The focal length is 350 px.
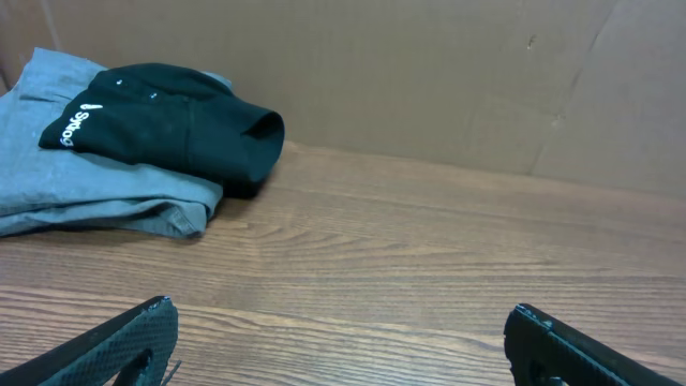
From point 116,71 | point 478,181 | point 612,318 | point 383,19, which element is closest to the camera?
point 612,318

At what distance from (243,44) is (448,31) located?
30.9 cm

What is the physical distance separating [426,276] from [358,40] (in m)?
0.360

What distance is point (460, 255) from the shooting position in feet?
1.323

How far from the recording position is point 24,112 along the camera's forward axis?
0.371 meters

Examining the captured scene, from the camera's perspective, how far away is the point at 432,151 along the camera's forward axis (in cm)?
62.3

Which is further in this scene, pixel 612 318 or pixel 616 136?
pixel 616 136

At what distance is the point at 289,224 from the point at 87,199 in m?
0.196

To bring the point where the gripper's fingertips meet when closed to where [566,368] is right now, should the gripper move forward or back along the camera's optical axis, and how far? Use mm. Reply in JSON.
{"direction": "back", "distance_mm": 24}

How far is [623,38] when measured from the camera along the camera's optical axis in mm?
526

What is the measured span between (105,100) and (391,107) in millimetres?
399

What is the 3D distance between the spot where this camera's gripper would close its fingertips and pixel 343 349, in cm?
20.0

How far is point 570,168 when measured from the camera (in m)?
0.641

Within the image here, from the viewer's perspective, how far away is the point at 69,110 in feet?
1.221

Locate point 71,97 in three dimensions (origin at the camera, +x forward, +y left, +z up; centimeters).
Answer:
(41.0, 32.5, 11.6)

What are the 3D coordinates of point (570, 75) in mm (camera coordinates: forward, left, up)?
(554, -364, 191)

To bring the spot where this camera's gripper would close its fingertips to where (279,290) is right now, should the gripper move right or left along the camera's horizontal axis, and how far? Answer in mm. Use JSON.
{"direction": "left", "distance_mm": 58}

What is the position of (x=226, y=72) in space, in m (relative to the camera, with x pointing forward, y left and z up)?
(0.546, 0.185, 0.192)

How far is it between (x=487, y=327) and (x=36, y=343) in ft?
1.158

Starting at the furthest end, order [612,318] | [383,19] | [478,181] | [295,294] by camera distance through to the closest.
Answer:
[478,181], [383,19], [612,318], [295,294]

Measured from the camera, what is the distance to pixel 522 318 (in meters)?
0.088

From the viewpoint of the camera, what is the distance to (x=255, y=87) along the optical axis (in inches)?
22.02

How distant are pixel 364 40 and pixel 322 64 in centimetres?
7.5

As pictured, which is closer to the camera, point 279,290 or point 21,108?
point 279,290

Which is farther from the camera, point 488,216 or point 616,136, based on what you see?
point 616,136

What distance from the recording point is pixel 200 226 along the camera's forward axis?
13.82 inches

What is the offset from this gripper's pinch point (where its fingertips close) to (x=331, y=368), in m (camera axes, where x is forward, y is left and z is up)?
(0.164, 0.009, -0.096)
